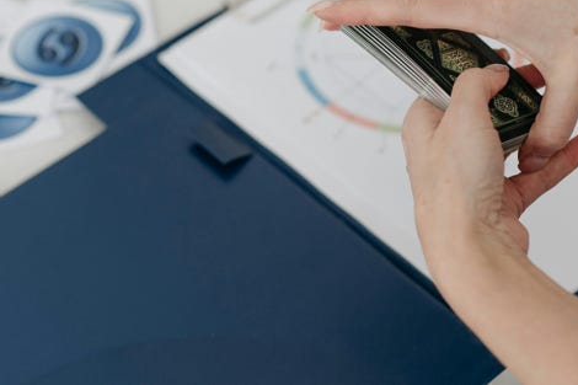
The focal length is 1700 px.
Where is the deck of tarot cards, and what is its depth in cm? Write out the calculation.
Pixel: (444, 68)
Edges: (343, 26), (535, 115)
Apparent size = √((535 - 343)² + (115 - 26)²) = 212 px
Physical size ≈ 11.1 cm
Distance = focal length · physical size / apparent size = 1700 · 11.1 / 212 = 89.0 cm
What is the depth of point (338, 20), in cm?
88.3
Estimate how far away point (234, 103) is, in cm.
102.5
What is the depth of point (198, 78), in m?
1.038
